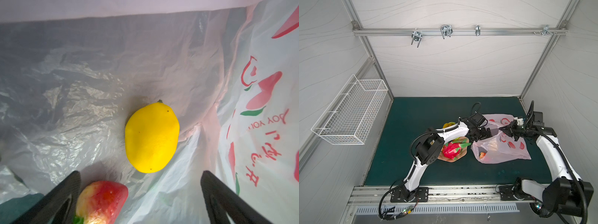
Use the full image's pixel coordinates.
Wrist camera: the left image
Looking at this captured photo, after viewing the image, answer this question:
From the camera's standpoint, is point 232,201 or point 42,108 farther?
point 42,108

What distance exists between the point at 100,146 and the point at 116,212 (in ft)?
0.24

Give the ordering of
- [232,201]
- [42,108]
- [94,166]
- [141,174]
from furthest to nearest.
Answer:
[141,174] > [94,166] > [42,108] > [232,201]

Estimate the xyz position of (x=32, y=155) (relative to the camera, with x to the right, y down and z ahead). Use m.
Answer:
(-0.100, 0.035, 0.100)

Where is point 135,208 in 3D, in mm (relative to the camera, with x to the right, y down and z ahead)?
(-24, 154, 215)

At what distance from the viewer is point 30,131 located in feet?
0.30

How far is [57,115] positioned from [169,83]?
0.14 meters

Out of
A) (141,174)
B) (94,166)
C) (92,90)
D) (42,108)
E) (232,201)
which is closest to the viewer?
(232,201)

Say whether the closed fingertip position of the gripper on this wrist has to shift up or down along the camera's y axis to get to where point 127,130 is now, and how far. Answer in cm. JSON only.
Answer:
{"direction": "up", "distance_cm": 2.9}

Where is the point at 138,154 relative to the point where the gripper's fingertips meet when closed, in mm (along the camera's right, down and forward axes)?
(-6, -6, 39)

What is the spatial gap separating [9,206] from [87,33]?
0.16m

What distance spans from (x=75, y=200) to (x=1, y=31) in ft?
0.36

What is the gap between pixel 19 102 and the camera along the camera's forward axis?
8.3 cm

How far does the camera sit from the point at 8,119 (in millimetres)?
82

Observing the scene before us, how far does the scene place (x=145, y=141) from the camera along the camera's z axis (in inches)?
5.23

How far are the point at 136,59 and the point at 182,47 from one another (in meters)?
0.08

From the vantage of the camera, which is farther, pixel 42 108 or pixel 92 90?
pixel 92 90

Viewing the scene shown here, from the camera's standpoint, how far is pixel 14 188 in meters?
0.10

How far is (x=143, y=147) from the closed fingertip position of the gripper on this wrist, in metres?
0.04

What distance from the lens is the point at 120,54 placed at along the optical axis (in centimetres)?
11.8

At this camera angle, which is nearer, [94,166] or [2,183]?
[2,183]

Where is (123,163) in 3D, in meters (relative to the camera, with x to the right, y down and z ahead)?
(-0.039, 0.071, 0.184)

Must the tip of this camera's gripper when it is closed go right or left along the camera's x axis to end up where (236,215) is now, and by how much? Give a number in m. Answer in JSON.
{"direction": "right", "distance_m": 0.050}

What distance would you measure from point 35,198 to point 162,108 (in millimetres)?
153

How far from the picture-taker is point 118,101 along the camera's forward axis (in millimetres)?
136

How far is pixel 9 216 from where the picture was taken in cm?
10.7

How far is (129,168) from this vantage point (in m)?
0.20
